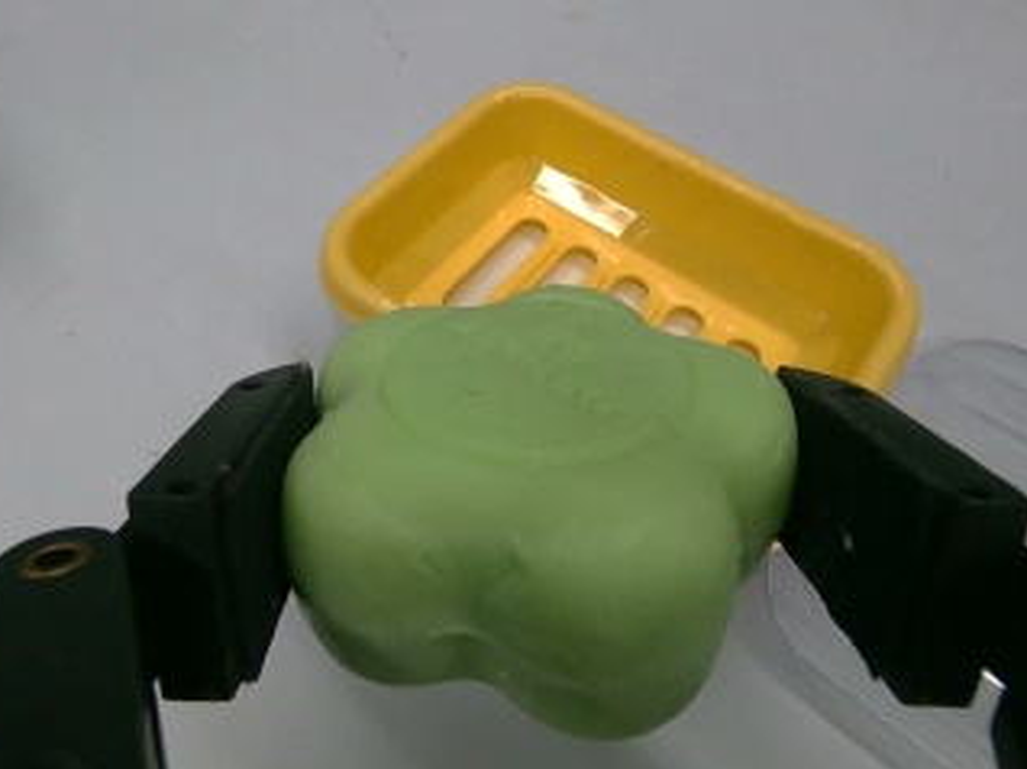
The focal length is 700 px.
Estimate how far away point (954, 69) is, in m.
0.257
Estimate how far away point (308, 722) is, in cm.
15.1
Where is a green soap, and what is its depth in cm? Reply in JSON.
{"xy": [540, 473], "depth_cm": 7.0}
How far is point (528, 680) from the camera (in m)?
0.072
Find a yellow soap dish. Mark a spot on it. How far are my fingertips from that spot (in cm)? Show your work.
Where the fingertips would meet: at (535, 428), depth ~ 11.2 cm
Yellow soap dish: at (540, 198), depth ~ 21.0 cm
Ahead = object depth - fingertip depth = 21.0 - 11.2 = 9.8 cm
Right of the fingertips ~ 0.9 cm
Down from the fingertips ~ -6.3 cm
Straight-line distance = sqrt(ahead**2 + right**2 + down**2) = sqrt(9.8**2 + 0.9**2 + (-6.3)**2) = 11.7 cm
